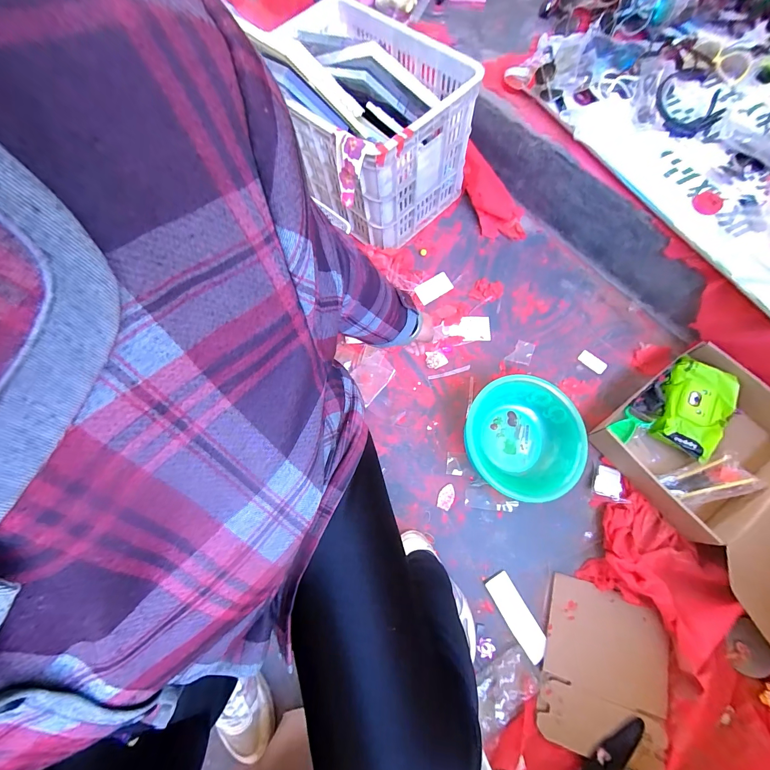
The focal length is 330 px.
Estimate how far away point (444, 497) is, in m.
0.720
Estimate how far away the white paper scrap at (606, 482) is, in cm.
70.9
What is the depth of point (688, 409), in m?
0.693
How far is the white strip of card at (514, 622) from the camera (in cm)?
64.1
